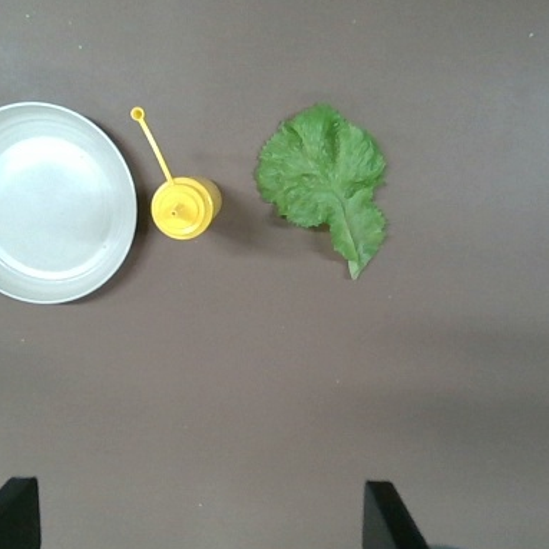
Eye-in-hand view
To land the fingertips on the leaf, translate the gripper 0.090 m right, 0.135 m up and 0.393 m forward.
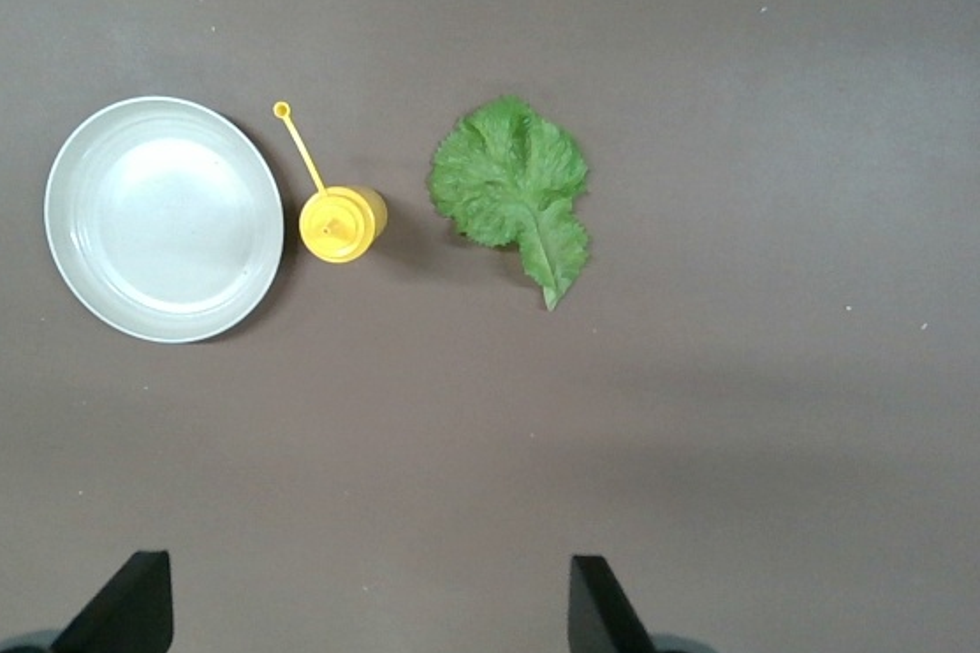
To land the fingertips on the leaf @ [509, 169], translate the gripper 0.084 m right, 0.137 m up and 0.395 m forward.
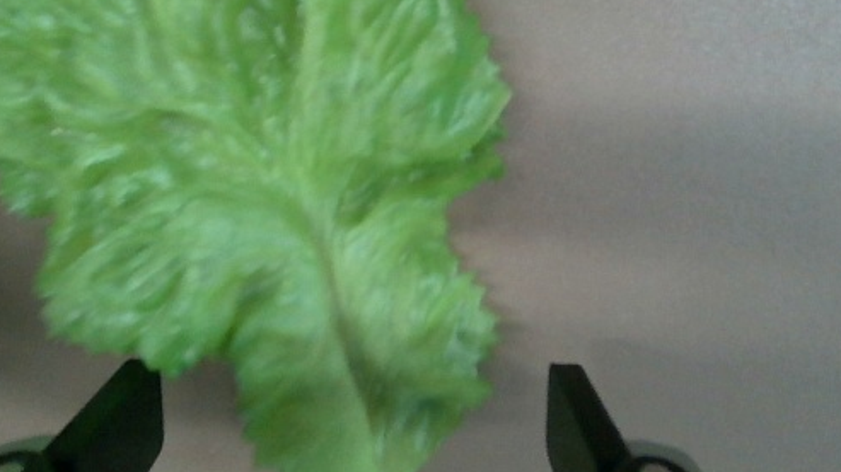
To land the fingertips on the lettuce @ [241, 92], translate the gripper 0.025 m left, 0.072 m up and 0.011 m back.
